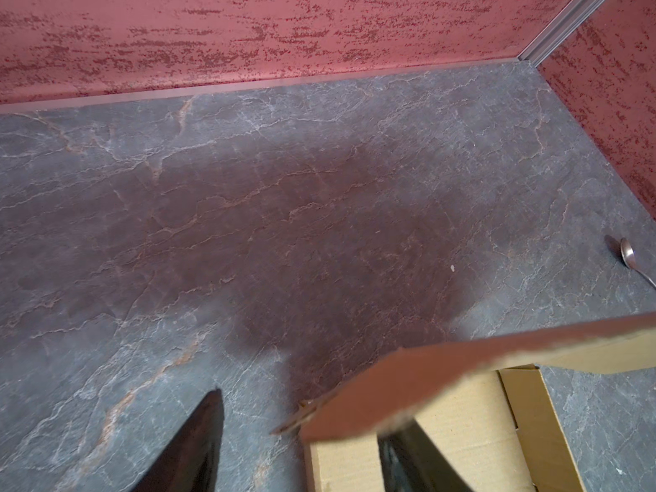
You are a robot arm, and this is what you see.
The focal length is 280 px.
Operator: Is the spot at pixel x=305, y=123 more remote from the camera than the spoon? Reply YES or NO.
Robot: NO.
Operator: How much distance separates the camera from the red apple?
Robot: The camera can't see the red apple from here.
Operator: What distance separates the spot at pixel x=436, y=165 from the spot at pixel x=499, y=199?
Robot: Between the spot at pixel x=436, y=165 and the spot at pixel x=499, y=199, the distance is 4.0 inches.
